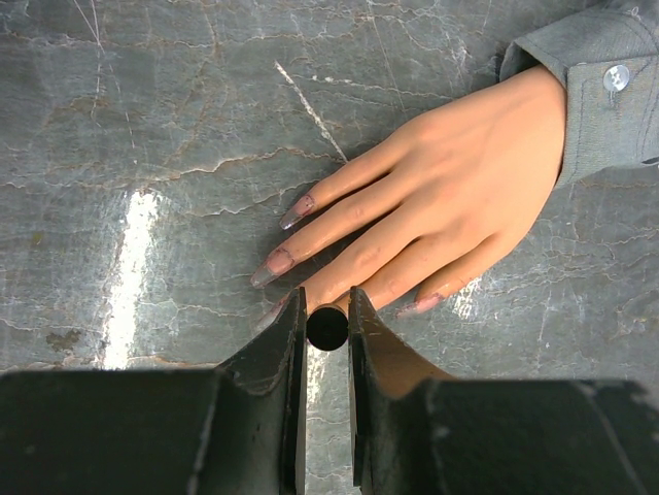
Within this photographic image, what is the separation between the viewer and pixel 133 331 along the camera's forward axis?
18.7 cm

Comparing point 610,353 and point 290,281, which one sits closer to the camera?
point 290,281

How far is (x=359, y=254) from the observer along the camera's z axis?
18.7 cm

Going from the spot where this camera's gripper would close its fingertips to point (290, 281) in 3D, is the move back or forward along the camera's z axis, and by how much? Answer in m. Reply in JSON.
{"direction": "forward", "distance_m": 0.055}

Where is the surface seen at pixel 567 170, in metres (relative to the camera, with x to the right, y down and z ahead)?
(0.117, -0.039, 0.201)

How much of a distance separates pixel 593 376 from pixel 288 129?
0.251 meters

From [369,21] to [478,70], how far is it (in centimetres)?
6.6

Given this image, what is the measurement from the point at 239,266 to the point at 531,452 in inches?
7.00

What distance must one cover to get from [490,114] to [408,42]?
0.191 feet

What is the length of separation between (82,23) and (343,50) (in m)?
0.115

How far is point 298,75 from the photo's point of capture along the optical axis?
0.639ft

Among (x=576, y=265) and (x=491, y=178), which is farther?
(x=576, y=265)

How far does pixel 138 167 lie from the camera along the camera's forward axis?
0.181 metres

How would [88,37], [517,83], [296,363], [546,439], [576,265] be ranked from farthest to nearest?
[576,265] → [517,83] → [88,37] → [296,363] → [546,439]

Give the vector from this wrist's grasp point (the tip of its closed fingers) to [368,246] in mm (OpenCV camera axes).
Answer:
(17, -19, 38)

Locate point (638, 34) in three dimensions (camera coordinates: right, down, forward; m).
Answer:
(0.144, -0.102, 0.190)

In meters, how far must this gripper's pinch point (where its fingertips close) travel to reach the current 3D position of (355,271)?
0.040

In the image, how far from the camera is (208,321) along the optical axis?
0.196 metres

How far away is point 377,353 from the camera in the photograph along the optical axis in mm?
89

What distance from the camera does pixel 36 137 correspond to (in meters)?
0.169

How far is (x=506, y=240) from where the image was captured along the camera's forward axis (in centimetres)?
20.8

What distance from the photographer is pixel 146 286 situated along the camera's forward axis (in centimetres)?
18.7

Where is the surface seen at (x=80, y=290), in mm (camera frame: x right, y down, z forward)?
(-114, 19, 180)

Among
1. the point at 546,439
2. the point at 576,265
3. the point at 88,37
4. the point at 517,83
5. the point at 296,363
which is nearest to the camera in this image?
the point at 546,439

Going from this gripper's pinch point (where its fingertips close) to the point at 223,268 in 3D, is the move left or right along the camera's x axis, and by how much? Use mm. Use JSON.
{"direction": "left", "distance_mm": 52}

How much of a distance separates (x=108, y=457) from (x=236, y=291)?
170 millimetres
